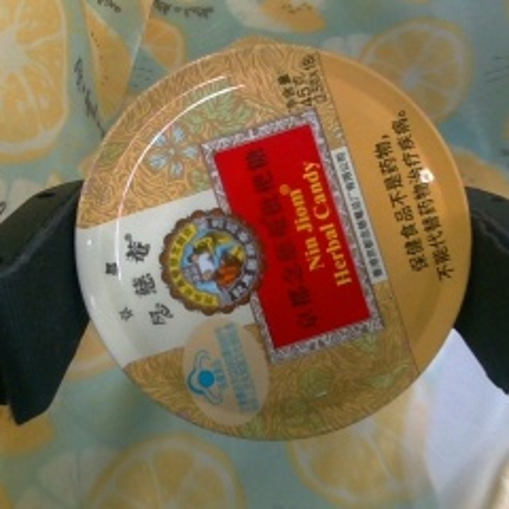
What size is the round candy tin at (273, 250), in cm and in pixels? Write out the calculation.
Real size ≈ 6.4 cm
Edges: (273, 45), (273, 437)
Apparent size = 437 − 45 = 392 px
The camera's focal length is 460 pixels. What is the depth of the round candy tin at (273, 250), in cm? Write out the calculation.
Distance = focal length × real size / apparent size = 460 × 6.4 / 392 = 7.5 cm
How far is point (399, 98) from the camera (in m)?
0.07
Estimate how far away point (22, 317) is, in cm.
6.7
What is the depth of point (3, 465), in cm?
14.6
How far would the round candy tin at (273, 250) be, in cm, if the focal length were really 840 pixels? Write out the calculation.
Distance = focal length × real size / apparent size = 840 × 6.4 / 392 = 13.7 cm
